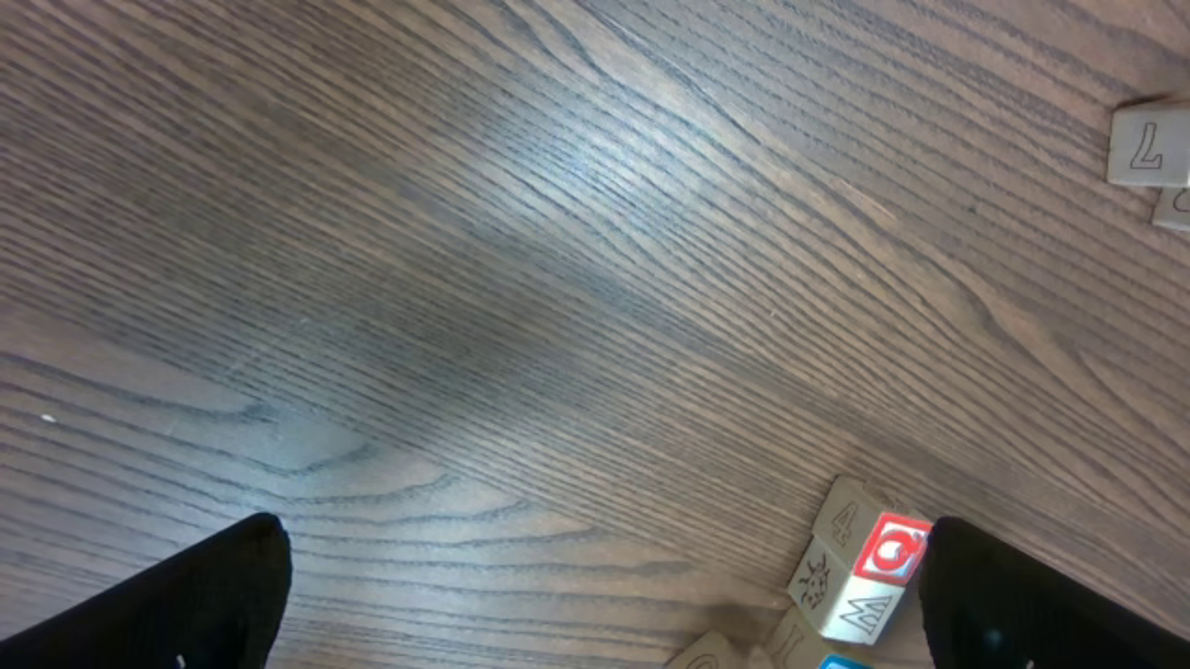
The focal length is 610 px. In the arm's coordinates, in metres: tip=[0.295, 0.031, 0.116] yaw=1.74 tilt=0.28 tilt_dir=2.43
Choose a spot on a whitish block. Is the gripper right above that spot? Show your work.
Whitish block: at (1150, 127)
Going straight down, the gripper lands at: (516, 334)
Gap right in the image: about 0.241 m
Gap up in the image: about 0.075 m
Image right, in the arm's axes = (cos(yaw), sin(yaw)) = (cos(1.74), sin(1.74)) = (-0.168, 0.986)
Image up, in the arm's axes = (-sin(yaw), cos(yaw)) = (-0.986, -0.168)
Move = gap right * image right + gap up * image up = 0.241 * (-0.168, 0.986) + 0.075 * (-0.986, -0.168) = (-0.114, 0.225) m
Target = tip + move = (0.295, 0.031) + (-0.114, 0.225) = (0.181, 0.256) m
Length of the move = sqrt((-0.114)^2 + 0.225^2) = 0.252 m
Lined up (within 0.02 m)? 0.252 >= 0.02, so no
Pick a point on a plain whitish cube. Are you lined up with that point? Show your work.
Plain whitish cube: at (845, 603)
Going straight down, the gripper lands at: (516, 334)
Gap right in the image: about 0.128 m
Gap up in the image: about -0.112 m
Image right, in the arm's axes = (cos(yaw), sin(yaw)) = (cos(1.74), sin(1.74)) = (-0.168, 0.986)
Image up, in the arm's axes = (-sin(yaw), cos(yaw)) = (-0.986, -0.168)
Move = gap right * image right + gap up * image up = 0.128 * (-0.168, 0.986) + (-0.112) * (-0.986, -0.168) = (0.089, 0.145) m
Target = tip + move = (0.295, 0.031) + (0.089, 0.145) = (0.384, 0.176) m
Length of the move = sqrt(0.089^2 + 0.145^2) = 0.170 m
Lined up (within 0.02 m)? 0.170 >= 0.02, so no
